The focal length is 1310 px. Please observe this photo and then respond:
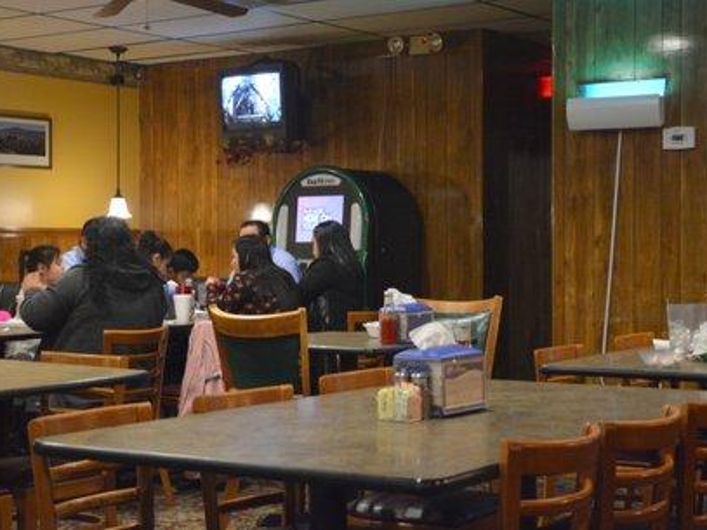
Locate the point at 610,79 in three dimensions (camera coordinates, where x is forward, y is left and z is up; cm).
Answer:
(789, -155, 112)

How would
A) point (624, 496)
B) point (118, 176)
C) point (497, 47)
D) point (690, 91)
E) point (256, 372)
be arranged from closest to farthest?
point (624, 496)
point (256, 372)
point (690, 91)
point (497, 47)
point (118, 176)

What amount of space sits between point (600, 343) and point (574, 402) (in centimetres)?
448

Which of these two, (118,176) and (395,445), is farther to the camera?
(118,176)

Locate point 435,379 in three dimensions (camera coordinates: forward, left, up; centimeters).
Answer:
(323, -20, -28)

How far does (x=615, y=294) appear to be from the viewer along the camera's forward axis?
26.0ft

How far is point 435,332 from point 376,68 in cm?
708

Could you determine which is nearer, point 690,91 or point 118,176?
point 690,91

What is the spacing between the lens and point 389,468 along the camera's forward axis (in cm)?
254

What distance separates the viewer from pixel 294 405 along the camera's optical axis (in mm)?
3548

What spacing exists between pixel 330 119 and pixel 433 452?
26.1ft

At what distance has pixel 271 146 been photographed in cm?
1060

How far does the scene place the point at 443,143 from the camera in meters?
9.93

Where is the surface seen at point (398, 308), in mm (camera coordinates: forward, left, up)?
(5935, -205, -197)

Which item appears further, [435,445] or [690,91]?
[690,91]

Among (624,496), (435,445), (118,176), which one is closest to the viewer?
(435,445)

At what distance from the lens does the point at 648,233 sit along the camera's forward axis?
7.80m

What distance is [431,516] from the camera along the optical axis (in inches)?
127

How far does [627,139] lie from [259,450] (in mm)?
5506

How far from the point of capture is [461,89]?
9816 millimetres

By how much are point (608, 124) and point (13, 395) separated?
4.69 m

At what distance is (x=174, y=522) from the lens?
19.5ft

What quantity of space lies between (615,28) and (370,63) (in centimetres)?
283
